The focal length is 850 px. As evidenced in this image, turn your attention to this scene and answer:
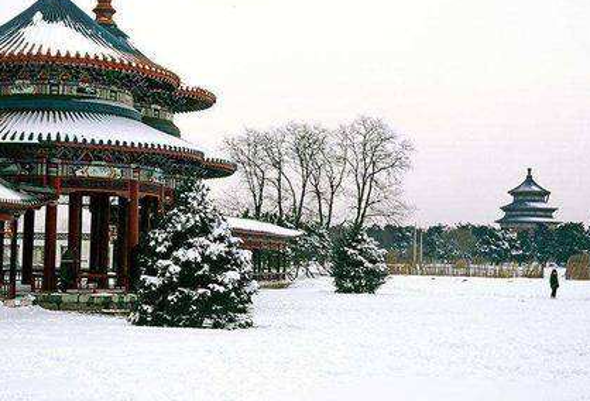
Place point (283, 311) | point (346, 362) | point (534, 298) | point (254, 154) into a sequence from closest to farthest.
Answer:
point (346, 362) → point (283, 311) → point (534, 298) → point (254, 154)

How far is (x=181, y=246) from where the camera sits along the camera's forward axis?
1989cm

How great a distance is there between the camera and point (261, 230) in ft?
126

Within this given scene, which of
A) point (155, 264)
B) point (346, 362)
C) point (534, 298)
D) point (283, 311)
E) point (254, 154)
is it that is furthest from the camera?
point (254, 154)

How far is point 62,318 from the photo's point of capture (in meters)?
20.5

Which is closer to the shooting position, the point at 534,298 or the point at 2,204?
the point at 2,204

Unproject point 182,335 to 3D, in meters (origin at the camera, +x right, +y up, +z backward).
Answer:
(-2.31, -2.77, -17.43)

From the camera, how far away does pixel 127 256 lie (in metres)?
25.4

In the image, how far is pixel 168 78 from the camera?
27676 mm

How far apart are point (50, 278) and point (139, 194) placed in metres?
3.56

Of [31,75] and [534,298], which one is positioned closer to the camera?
[31,75]

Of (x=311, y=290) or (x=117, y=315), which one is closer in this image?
(x=117, y=315)

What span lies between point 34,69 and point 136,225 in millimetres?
5556

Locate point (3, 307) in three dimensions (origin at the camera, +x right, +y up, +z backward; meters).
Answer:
(-7.41, -2.71, -21.54)

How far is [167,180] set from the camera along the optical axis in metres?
26.8

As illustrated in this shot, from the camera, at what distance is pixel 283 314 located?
2397 centimetres

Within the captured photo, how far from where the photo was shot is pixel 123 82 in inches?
1064

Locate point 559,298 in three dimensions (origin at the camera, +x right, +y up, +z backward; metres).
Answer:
(11.13, -4.13, -35.76)

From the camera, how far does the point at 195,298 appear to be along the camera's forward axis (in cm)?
1919

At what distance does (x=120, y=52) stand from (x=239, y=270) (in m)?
9.76

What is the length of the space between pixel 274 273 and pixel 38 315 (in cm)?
2372

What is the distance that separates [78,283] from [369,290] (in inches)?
656

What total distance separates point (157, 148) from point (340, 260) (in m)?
15.8
